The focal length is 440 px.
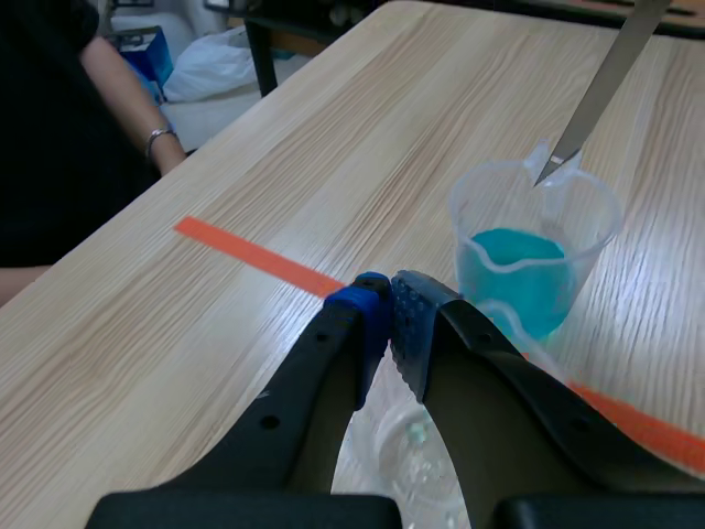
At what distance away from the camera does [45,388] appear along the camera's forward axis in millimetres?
299

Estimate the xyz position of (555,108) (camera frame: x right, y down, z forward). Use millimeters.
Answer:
(213, -177, 457)

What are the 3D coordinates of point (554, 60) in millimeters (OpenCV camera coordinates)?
(240, -259, 518)

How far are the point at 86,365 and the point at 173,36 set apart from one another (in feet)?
6.72

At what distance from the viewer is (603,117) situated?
1.445 ft

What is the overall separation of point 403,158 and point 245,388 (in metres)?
0.26

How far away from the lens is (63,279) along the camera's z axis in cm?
36.1

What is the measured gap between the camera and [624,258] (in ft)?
1.08

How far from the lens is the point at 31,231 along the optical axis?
46.2 cm

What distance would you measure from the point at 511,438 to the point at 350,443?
20.6 cm

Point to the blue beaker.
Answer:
(534, 265)

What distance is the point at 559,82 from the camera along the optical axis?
0.49 metres

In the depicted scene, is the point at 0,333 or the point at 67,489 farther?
the point at 0,333

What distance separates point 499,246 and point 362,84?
30.9cm

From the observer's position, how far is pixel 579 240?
0.932 feet

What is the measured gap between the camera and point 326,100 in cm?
50.2

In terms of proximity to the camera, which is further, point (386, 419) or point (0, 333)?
point (0, 333)

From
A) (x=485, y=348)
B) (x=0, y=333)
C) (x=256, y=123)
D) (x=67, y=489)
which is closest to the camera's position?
(x=485, y=348)
